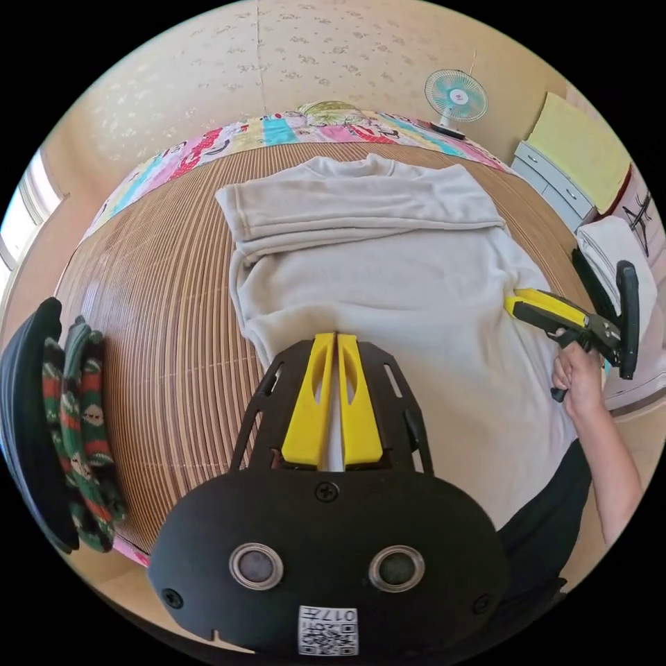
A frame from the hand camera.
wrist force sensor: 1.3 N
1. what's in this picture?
A fisheye view from a black and yellow gripper shows a light-coloured top partly folded on a brown bamboo mat, with a hand holding another gripper on the right.
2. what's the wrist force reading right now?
The wrist force sensor reads 1.3 N.
3. What's the depth of point column 304, row 427 in this frame, in cm? Leave out the unit.
7.0
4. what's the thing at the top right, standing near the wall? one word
Fan
5. Give the depth of point column 207, row 311 relative to the camera. Give it in cm. Leave out the unit.
19.5
6. What's the range from the camera to point column 268, row 479, in cm? Leave out the unit.
4.7
7. depth from camera for the striped bamboo mat near column 159, row 312
Give it in cm. Leave out the unit.
19.3
